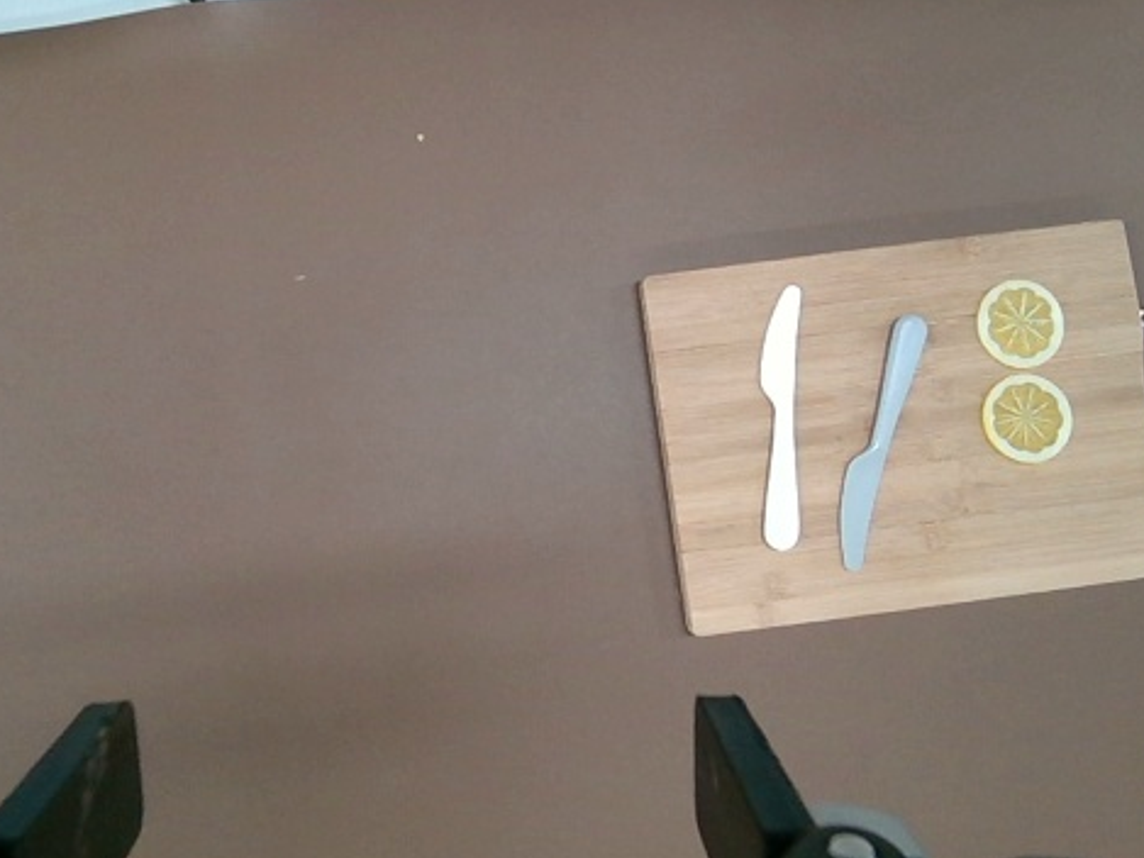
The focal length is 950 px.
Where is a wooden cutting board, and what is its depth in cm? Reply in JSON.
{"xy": [974, 525], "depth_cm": 61.2}
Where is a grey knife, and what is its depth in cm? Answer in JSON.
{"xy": [908, 332], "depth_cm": 61.7}
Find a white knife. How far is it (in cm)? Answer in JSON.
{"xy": [779, 354], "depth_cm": 62.0}
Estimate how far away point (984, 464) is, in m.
0.615
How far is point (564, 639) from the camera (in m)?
0.622
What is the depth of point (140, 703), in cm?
62.0
